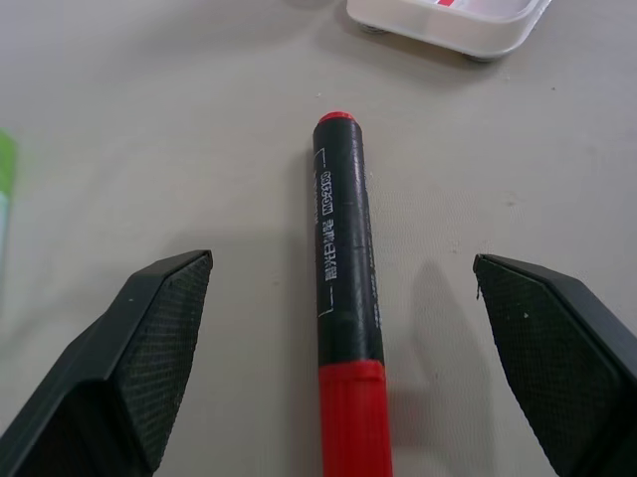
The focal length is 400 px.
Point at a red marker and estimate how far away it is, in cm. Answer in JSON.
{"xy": [354, 421], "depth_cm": 9.4}
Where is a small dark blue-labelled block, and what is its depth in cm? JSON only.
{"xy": [149, 328], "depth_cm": 6.6}
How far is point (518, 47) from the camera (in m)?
0.171
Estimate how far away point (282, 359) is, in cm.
11.4
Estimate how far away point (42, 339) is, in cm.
12.5
